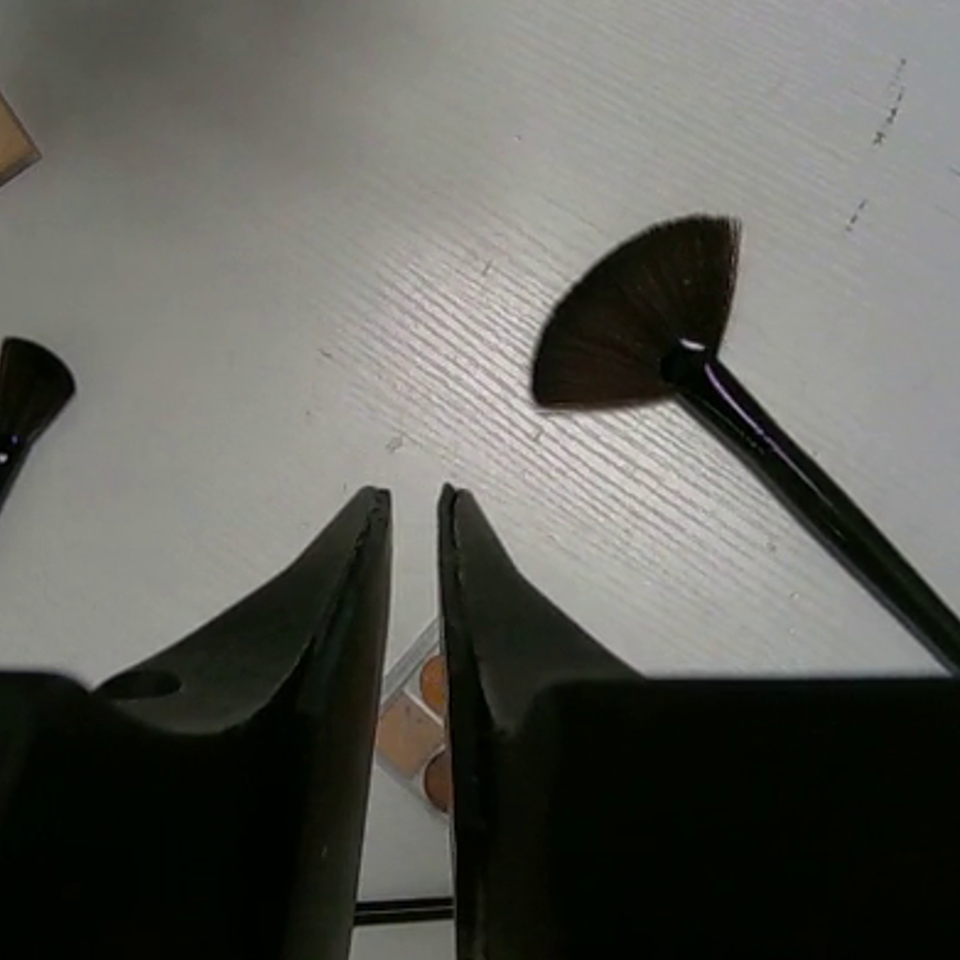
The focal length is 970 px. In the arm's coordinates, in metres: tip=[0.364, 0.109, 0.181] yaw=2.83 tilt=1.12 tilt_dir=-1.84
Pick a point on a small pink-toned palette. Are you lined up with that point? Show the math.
Small pink-toned palette: at (413, 723)
Going straight down, the gripper lands at: (485, 575)
Gap right in the image ≈ -0.023 m
Gap up in the image ≈ -0.046 m
Image right, in the arm's axes = (cos(yaw), sin(yaw)) = (cos(2.83), sin(2.83)) = (-0.952, 0.307)
Image up, in the arm's axes = (-sin(yaw), cos(yaw)) = (-0.307, -0.952)
Move = gap right × image right + gap up × image up = -0.023 × (-0.952, 0.307) + (-0.046) × (-0.307, -0.952) = (0.036, 0.037) m
New position = tip + move = (0.364, 0.109) + (0.036, 0.037) = (0.400, 0.146) m
Length of the move = √(0.036² + 0.037²) = 0.052 m
Lined up (within 0.02 m)? 0.052 ≥ 0.02, so no
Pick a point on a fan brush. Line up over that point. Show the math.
Fan brush: at (646, 313)
Going straight down, the gripper lands at: (485, 575)
Gap right in the image ≈ 0.052 m
Gap up in the image ≈ 0.081 m
Image right, in the arm's axes = (cos(yaw), sin(yaw)) = (cos(2.83), sin(2.83)) = (-0.952, 0.307)
Image up, in the arm's axes = (-sin(yaw), cos(yaw)) = (-0.307, -0.952)
Move = gap right × image right + gap up × image up = 0.052 × (-0.952, 0.307) + 0.081 × (-0.307, -0.952) = (-0.074, -0.061) m
New position = tip + move = (0.364, 0.109) + (-0.074, -0.061) = (0.290, 0.048) m
Length of the move = √((-0.074)² + (-0.061)²) = 0.096 m
Lined up to begin with (within 0.02 m)? 0.096 ≥ 0.02, so no
